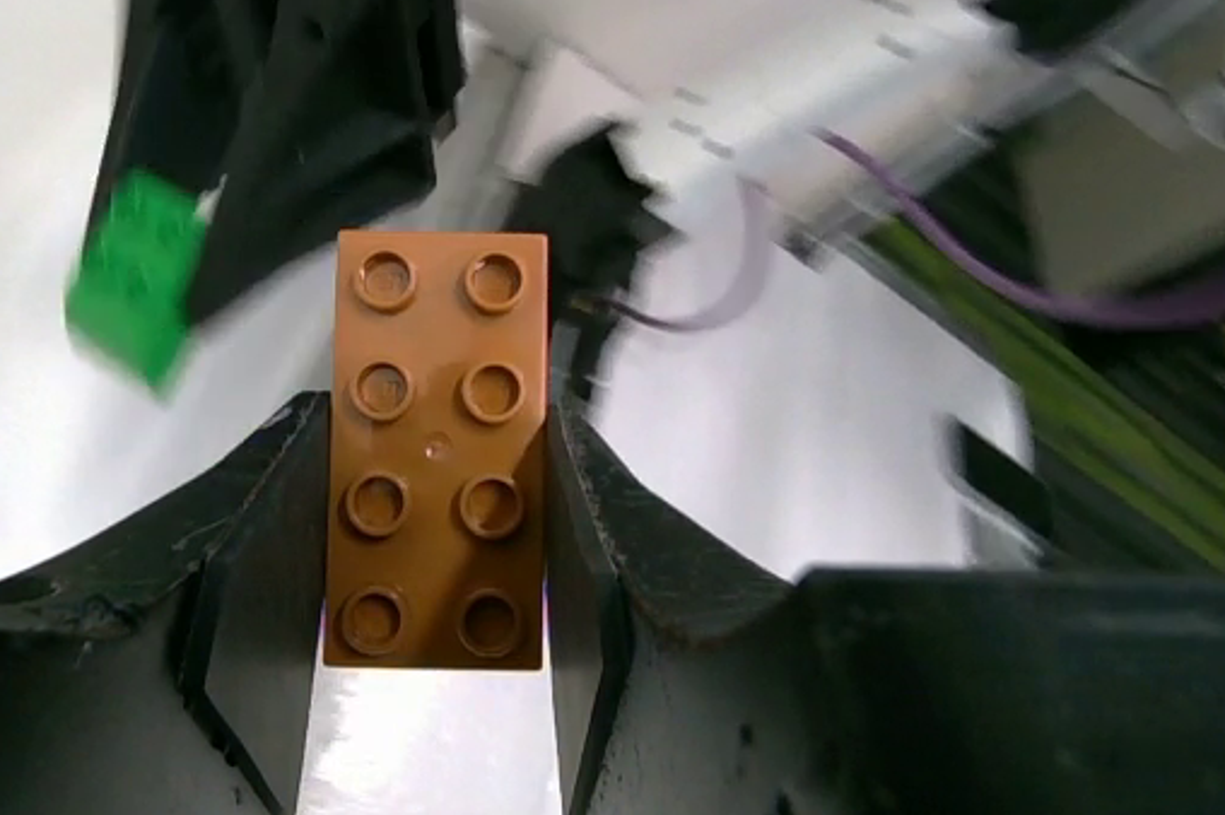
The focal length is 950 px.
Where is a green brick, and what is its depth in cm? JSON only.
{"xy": [145, 247], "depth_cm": 24.0}
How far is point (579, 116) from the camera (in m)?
0.803
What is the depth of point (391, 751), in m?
0.460
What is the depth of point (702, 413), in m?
0.713
